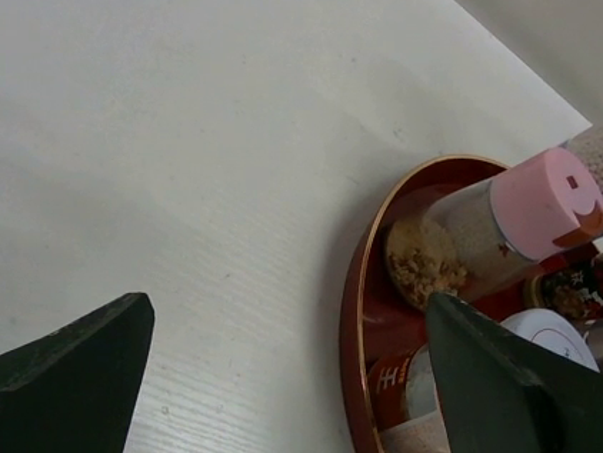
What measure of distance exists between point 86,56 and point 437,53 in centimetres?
30.1

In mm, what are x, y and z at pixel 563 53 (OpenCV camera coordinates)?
(270, -178, 574)

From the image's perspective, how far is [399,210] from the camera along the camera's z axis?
344 millimetres

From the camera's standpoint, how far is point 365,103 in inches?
15.10

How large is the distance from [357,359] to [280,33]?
0.702 ft

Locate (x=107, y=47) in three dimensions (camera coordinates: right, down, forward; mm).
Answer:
(-96, -89, 279)

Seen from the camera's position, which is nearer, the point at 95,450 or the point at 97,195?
the point at 95,450

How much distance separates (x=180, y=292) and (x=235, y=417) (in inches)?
2.38

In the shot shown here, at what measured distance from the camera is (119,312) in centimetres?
12.9

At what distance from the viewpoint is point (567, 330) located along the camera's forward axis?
23.3 cm

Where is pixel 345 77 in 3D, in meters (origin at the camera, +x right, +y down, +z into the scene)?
(0.030, -0.101, 0.381)

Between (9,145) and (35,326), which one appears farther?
(9,145)

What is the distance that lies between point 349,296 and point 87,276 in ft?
0.431

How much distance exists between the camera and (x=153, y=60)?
29.2 centimetres

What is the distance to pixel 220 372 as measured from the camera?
0.246 metres

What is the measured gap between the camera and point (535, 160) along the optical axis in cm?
26.8

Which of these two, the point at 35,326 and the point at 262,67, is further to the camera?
the point at 262,67

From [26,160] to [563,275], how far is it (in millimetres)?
330

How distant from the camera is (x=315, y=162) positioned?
0.333 meters

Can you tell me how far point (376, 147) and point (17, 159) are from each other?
220 mm

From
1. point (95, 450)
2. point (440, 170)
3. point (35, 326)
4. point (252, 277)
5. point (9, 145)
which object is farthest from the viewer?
point (440, 170)

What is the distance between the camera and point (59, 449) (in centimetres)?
9.6

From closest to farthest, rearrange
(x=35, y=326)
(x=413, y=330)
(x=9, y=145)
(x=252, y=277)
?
(x=35, y=326) < (x=9, y=145) < (x=252, y=277) < (x=413, y=330)
